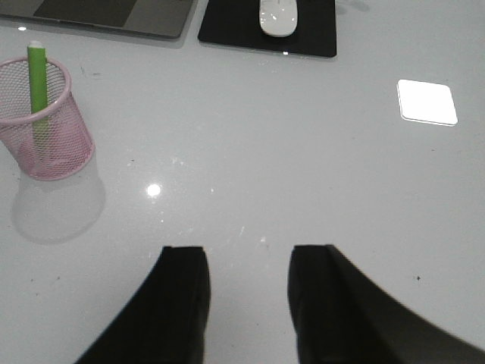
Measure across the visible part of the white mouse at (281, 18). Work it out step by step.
Physical size ≈ 5.5 cm
Opposite edges: (260, 18), (296, 18)
Size in pixels = 296 − 260 = 36 px
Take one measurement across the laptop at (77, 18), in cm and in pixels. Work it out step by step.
Physical size ≈ 24.9 cm
Opposite edges: (17, 18), (186, 18)
Size in pixels = 186 − 17 = 169 px
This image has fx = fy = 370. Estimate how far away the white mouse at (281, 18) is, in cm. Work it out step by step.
Distance = focal length × physical size / size in pixels = 370 × 5.5 / 36 = 56.5 cm
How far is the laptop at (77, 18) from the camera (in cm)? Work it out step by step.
Distance = focal length × physical size / size in pixels = 370 × 24.9 / 169 = 54.5 cm
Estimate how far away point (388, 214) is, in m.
0.408
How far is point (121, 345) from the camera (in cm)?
7.0
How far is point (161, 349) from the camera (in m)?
0.069
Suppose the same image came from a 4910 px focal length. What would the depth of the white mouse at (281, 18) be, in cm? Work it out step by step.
Distance = focal length × physical size / size in pixels = 4910 × 5.5 / 36 = 750.1 cm
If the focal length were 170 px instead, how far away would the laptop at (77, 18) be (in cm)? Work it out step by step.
Distance = focal length × physical size / size in pixels = 170 × 24.9 / 169 = 25.0 cm
